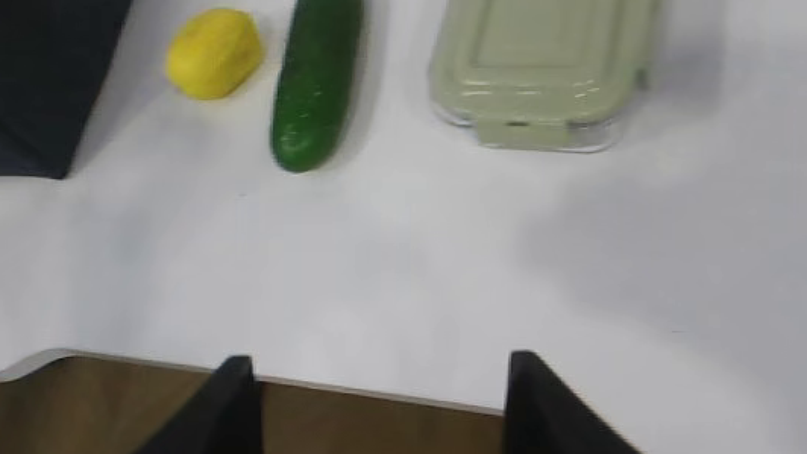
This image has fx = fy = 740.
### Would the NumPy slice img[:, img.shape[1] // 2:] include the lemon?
no

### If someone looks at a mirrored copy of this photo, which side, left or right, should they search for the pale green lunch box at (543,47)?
left

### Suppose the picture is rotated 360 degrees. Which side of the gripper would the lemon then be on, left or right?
left

